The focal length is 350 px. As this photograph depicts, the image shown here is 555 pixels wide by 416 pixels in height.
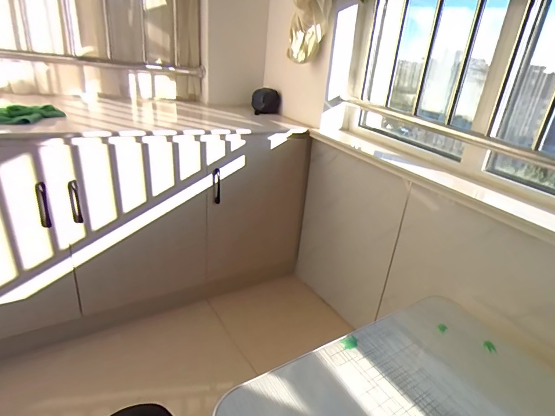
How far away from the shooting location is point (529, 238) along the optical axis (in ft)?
2.555

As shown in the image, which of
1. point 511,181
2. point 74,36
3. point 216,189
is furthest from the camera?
point 74,36

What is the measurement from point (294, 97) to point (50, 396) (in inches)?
56.89

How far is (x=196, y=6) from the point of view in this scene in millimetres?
1530

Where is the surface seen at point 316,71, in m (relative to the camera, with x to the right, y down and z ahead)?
(0.172, -0.575, 1.478)

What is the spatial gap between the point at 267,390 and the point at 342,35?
1231 mm

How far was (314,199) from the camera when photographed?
1.551m

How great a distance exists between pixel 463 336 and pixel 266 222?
0.959 metres

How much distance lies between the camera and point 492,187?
968mm

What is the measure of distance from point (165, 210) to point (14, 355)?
0.616m

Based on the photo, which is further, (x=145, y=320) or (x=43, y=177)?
(x=145, y=320)

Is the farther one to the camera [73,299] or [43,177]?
[73,299]

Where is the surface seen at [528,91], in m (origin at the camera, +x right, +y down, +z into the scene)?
(0.717, -0.333, 0.914)

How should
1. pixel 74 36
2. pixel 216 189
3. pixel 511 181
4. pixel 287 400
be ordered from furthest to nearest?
pixel 74 36 → pixel 216 189 → pixel 511 181 → pixel 287 400

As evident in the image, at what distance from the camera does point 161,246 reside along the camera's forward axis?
131.9cm

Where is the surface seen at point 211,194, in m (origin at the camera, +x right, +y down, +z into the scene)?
(-0.229, -0.048, 1.330)

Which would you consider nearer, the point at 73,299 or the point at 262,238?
the point at 73,299

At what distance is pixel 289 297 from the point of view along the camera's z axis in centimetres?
154.5

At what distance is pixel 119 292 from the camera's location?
1.300 metres

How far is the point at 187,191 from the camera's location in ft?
4.167

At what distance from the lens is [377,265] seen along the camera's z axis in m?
1.273

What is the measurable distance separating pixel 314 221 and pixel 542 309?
953 millimetres

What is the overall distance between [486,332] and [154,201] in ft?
3.349
